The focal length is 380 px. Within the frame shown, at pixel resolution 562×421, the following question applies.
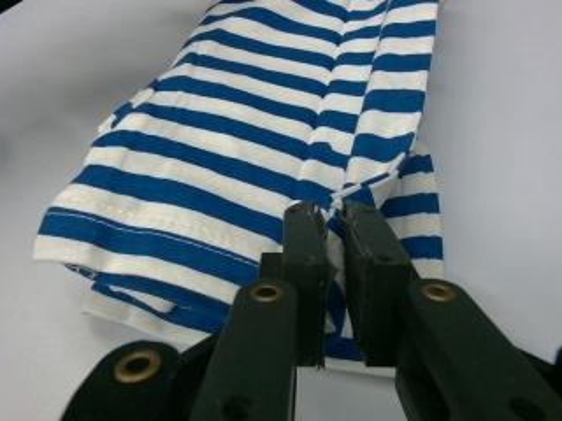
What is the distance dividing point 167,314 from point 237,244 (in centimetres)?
3.7

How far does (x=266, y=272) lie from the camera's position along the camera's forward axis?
8.7cm

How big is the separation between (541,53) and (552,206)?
9.0 cm

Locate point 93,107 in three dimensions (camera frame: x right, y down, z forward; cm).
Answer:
(-11.9, -6.5, 24.6)

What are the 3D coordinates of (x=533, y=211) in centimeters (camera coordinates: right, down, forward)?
(9.0, 0.0, 13.2)

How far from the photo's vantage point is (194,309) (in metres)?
0.134

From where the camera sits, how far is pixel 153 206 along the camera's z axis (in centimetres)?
16.0

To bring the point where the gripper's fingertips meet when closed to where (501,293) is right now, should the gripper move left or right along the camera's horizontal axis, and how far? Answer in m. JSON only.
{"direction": "right", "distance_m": 0.058}

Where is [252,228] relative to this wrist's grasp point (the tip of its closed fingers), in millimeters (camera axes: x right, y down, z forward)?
(-25, 1, 40)

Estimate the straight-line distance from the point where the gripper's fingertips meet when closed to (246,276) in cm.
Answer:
3.9

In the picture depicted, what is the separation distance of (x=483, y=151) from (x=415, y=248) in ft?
0.195

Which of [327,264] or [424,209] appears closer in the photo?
[327,264]

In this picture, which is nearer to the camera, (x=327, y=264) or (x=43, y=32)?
(x=327, y=264)

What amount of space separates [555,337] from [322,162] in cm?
10.5

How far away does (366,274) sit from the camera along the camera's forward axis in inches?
3.01

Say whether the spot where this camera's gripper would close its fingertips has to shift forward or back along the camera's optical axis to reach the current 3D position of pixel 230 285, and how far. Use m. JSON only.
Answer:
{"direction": "forward", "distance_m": 0.022}

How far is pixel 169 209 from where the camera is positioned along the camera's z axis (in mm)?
158

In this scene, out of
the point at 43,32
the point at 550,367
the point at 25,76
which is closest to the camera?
the point at 550,367

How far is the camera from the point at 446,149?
157 millimetres

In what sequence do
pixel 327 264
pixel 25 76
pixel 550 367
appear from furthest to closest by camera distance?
pixel 25 76, pixel 327 264, pixel 550 367

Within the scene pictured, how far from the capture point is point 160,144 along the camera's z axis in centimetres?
17.7

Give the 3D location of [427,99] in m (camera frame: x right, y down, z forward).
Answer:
(0.069, -0.053, 0.177)

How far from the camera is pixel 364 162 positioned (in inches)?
6.08

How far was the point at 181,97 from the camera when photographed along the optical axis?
193 mm

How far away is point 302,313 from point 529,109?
0.143 meters

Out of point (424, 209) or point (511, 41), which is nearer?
point (424, 209)

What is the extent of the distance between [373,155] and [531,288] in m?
0.074
